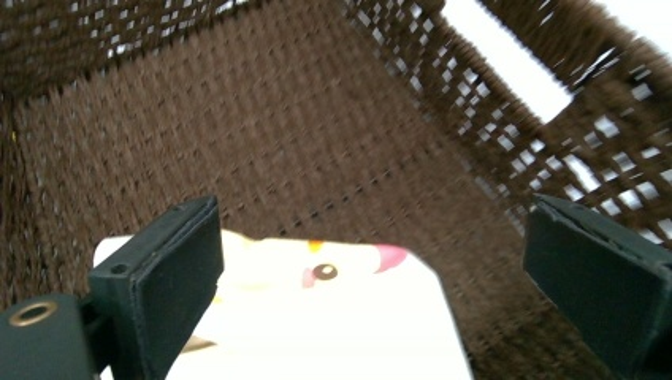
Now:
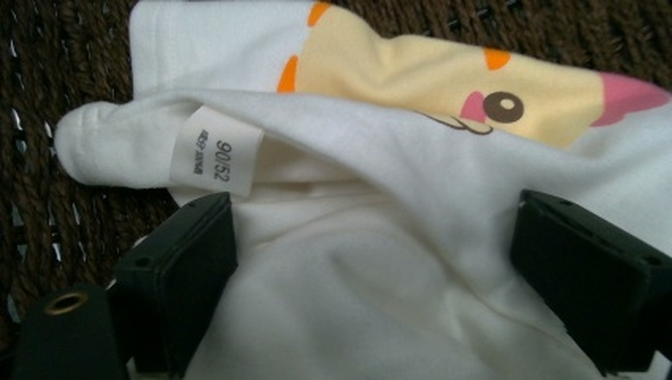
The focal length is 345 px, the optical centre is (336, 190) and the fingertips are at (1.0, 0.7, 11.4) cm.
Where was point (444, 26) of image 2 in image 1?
[291, 225]
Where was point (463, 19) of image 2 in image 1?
[302, 219]
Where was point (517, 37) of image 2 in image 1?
[334, 225]
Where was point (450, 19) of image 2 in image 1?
[295, 220]
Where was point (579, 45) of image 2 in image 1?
[369, 224]
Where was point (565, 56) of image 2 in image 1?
[363, 232]
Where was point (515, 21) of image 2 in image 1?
[332, 216]
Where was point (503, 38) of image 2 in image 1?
[326, 227]
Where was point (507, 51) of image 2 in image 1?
[322, 239]
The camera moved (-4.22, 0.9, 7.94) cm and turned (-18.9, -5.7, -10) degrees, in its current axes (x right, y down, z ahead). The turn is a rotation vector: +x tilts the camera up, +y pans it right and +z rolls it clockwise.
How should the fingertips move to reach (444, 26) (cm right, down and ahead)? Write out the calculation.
Match in image 1: (291, 225)
Lens distortion: small
With the camera's turn undone = (291, 225) rotated by (18.9, 5.7, 10) degrees = (330, 105)
Shift in x = 330 − 444 = -114 px
Pixels from centre = 330 − 336 = -6 px
Depth = (focal length × move right − pixels from centre × move ahead) / shift = (345 × (-4.22) − (-6) × 7.94) / (-114) = (-1455.9 − (-47.64)) / (-114) = -1408.26 / (-114) = 12.4 cm
Right of the camera = (x − centre x) × depth / focal length = (444 − 336) × 12.4 / 345 = 3.9 cm
Down from the camera = (y − centre y) × depth / focal length = (26 − 190) × 12.4 / 345 = -5.9 cm
Offset = (right, down, depth) − fingertips = (3.9, -5.9, 12.4) − (1.0, 0.7, 11.4) = (2.9, -6.6, 1.0) cm
Between the fingers? no
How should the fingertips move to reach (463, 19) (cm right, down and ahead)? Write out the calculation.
Match in image 1: (302, 219)
Lens distortion: small
With the camera's turn undone = (302, 219) rotated by (18.9, 5.7, 10) degrees = (342, 100)
Shift in x = 342 − 463 = -121 px
Pixels from centre = 342 − 336 = 6 px
Depth = (focal length × move right − pixels from centre × move ahead) / shift = (345 × (-4.22) − 6 × 7.94) / (-121) = (-1455.9 − 47.64) / (-121) = -1503.54 / (-121) = 12.4 cm
Right of the camera = (x − centre x) × depth / focal length = (463 − 336) × 12.4 / 345 = 4.6 cm
Down from the camera = (y − centre y) × depth / focal length = (19 − 190) × 12.4 / 345 = -6.1 cm
Offset = (right, down, depth) − fingertips = (4.6, -6.1, 12.4) − (1.0, 0.7, 11.4) = (3.6, -6.8, 1.0) cm
Between the fingers? no
